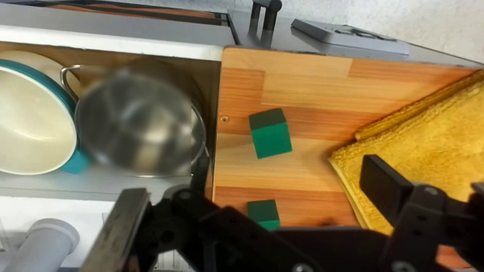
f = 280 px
What's the grasp width for the green cube at (269, 129)? I need it in m. Roughly is fine.
=> 0.03 metres.
